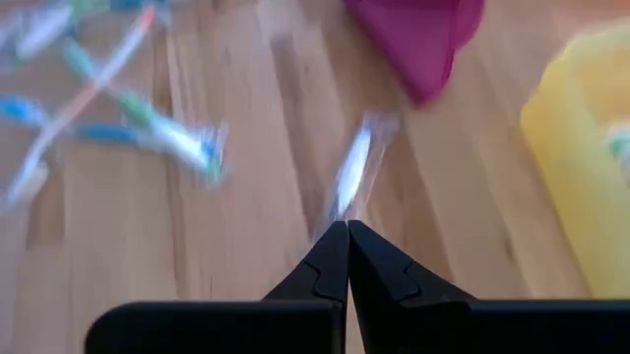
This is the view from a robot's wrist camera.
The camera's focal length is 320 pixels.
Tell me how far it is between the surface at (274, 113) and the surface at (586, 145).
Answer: 19.7 cm
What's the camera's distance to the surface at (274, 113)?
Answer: 24.7 cm
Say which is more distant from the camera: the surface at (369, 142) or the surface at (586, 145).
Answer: the surface at (369, 142)
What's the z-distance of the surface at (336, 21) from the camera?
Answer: 26.4 cm
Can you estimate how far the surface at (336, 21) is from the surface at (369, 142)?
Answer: 11.2 cm
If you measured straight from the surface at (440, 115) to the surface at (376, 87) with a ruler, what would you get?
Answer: 5.2 cm
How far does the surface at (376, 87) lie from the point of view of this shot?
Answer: 24.5 cm
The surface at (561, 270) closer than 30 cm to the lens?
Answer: yes
